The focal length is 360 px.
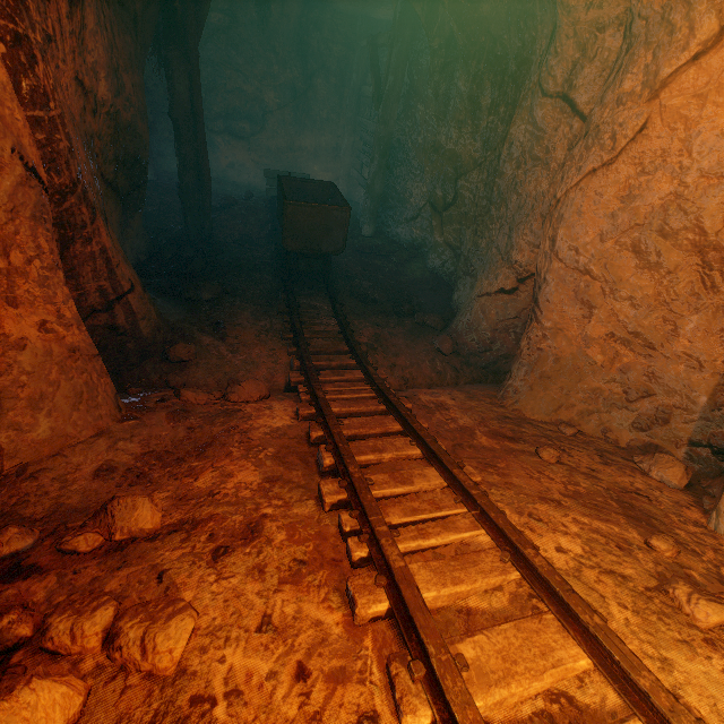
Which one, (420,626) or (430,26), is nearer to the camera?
(420,626)

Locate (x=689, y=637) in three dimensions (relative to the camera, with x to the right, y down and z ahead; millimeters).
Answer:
(1447, 1217, 1600)

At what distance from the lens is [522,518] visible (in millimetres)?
2281

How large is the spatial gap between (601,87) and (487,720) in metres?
5.27

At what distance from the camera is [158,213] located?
8148mm

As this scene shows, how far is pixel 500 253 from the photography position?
17.3 ft

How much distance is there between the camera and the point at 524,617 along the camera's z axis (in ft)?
5.43

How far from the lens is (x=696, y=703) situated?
4.56 feet

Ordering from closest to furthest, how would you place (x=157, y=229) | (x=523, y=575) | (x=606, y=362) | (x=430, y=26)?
(x=523, y=575) → (x=606, y=362) → (x=430, y=26) → (x=157, y=229)

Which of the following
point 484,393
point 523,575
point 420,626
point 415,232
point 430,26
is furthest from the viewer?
point 415,232

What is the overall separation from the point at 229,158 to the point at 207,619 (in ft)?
40.5

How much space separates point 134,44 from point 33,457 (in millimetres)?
5098

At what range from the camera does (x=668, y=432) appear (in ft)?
10.7

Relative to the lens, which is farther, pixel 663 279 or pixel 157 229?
pixel 157 229

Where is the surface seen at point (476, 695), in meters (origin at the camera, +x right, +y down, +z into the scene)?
(0.42, 1.23, 1.34)

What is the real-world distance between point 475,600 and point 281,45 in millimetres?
12477

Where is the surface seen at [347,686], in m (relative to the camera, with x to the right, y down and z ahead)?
(-0.05, 1.23, 1.38)

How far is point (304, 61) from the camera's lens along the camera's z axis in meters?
9.95

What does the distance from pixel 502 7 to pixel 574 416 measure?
17.5ft

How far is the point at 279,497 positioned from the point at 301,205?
4353mm

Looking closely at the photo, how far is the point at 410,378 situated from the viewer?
16.2 feet

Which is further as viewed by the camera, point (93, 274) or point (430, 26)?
point (430, 26)

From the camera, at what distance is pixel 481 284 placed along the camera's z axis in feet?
18.1
